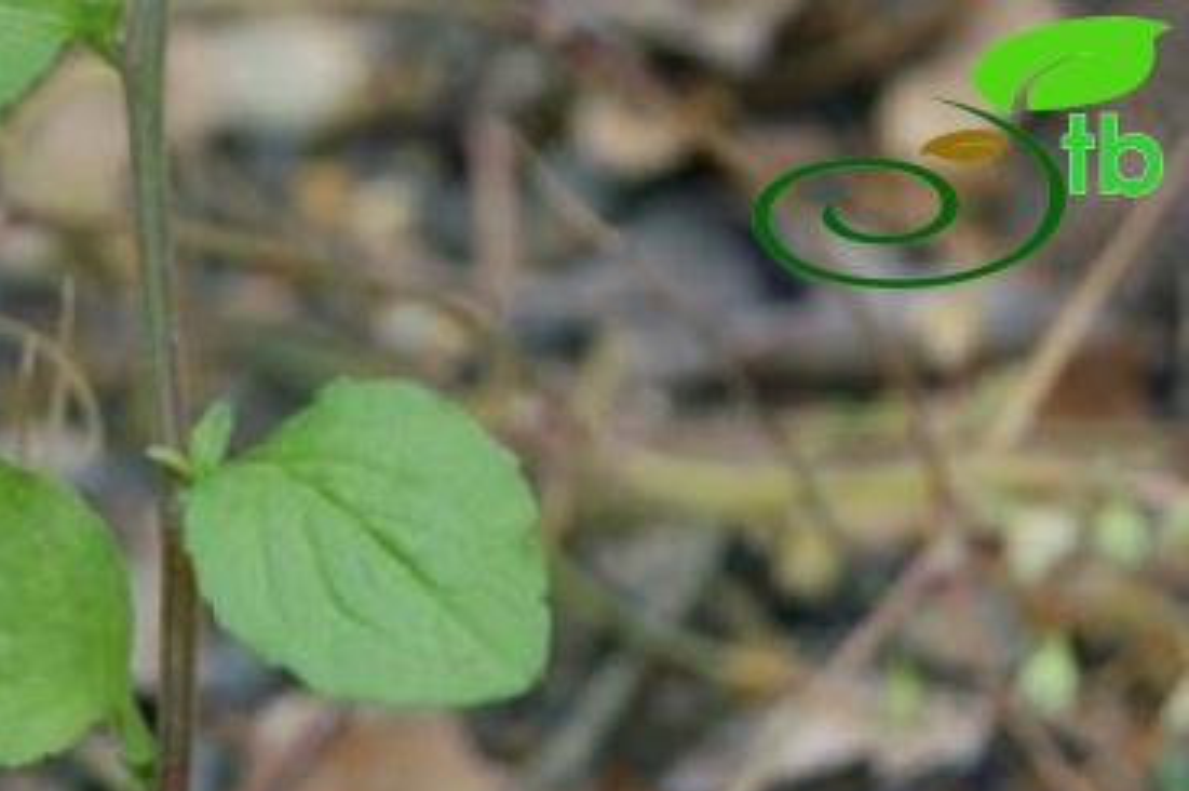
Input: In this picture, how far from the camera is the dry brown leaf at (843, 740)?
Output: 55.1 centimetres
